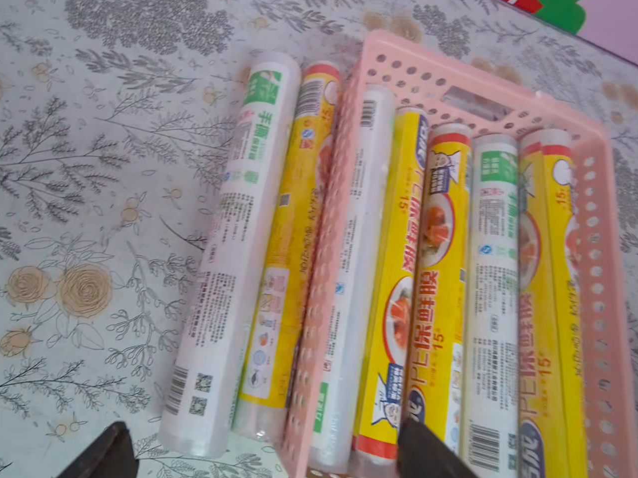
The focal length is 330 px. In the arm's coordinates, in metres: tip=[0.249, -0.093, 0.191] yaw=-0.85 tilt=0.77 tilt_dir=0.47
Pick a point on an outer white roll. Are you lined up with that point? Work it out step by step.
Outer white roll: pixel (205, 382)
Going straight down, the gripper lands at: (224, 378)
Offset right in the picture ≈ -0.013 m
Offset up in the picture ≈ -0.002 m
Picture right, in the arm's axes = (cos(yaw), sin(yaw)) = (cos(-0.85), sin(-0.85)) = (0.660, -0.751)
Picture up, in the arm's axes = (-sin(yaw), cos(yaw)) = (0.751, 0.660)
Move = offset right · picture right + offset up · picture up = -0.013 · (0.660, -0.751) + (-0.002) · (0.751, 0.660) = (-0.010, 0.008) m
New position = tip + move = (0.249, -0.093) + (-0.010, 0.008) = (0.239, -0.085) m
Distance to move = √((-0.010)² + 0.008²) = 0.013 m
Lined up (within 0.02 m)? 0.013 < 0.02, so yes
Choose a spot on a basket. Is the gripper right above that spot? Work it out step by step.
Basket: pixel (458, 93)
Going straight down, the gripper lands at: (224, 378)
Offset right in the picture ≈ 0.208 m
Offset up in the picture ≈ 0.232 m
Picture right, in the arm's axes = (cos(yaw), sin(yaw)) = (cos(-0.85), sin(-0.85)) = (0.660, -0.751)
Picture up, in the arm's axes = (-sin(yaw), cos(yaw)) = (0.751, 0.660)
Move = offset right · picture right + offset up · picture up = 0.208 · (0.660, -0.751) + 0.232 · (0.751, 0.660) = (0.312, -0.003) m
New position = tip + move = (0.249, -0.093) + (0.312, -0.003) = (0.561, -0.096) m
Distance to move = √(0.312² + (-0.003)²) = 0.312 m
Lined up (within 0.02 m)? 0.312 ≥ 0.02, so no
